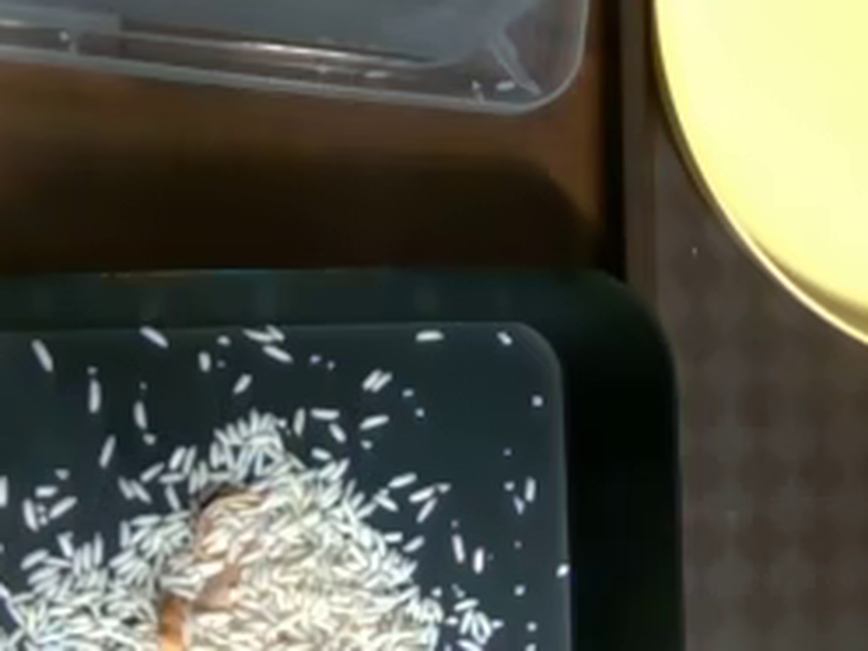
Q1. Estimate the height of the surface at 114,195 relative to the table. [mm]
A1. around 0 mm

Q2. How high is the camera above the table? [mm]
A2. around 267 mm

